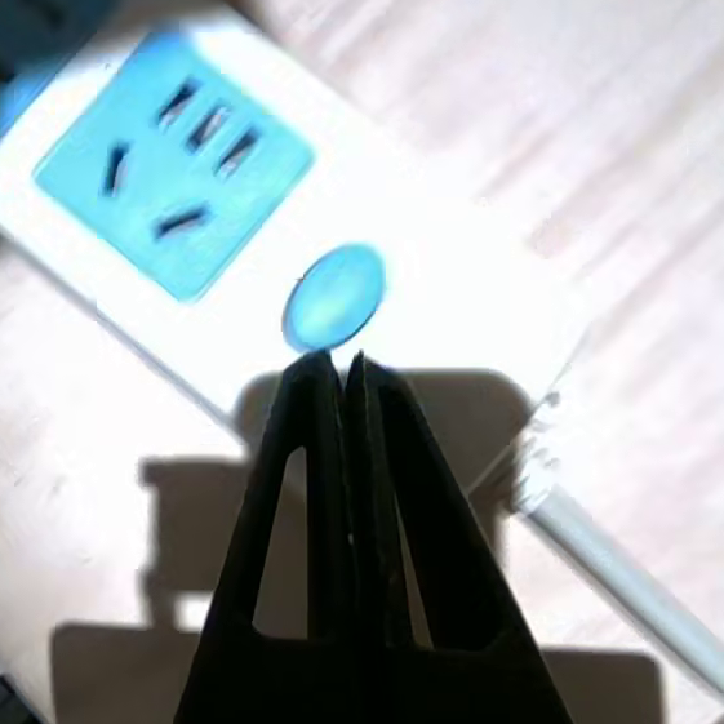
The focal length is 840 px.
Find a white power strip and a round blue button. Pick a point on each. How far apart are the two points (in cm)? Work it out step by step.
White power strip: pixel (476, 315), depth: about 13.3 cm
Round blue button: pixel (333, 302), depth: about 13.0 cm
Gap across the image: about 2.3 cm
Depth gap = 13.3 - 13.0 = 0.3 cm
Distance = sqrt(gap across the image^2 + depth gap^2) = sqrt(2.3^2 + 0.3^2) = 2.3 cm
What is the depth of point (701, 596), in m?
0.14
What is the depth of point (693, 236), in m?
0.15
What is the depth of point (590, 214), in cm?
14.8
